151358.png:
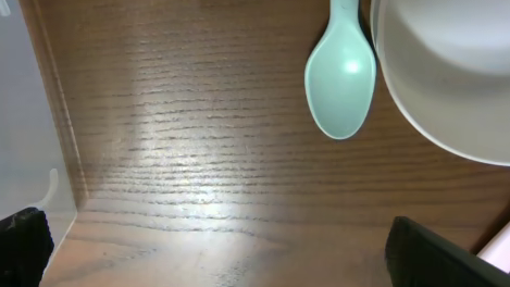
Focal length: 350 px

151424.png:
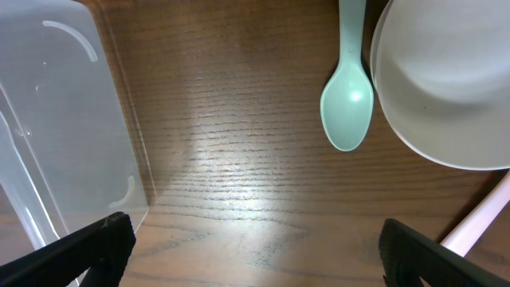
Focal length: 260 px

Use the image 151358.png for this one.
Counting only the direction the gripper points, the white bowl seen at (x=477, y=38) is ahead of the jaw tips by 3.7 in.
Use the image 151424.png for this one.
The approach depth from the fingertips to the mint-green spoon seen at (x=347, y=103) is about 3.5 in.
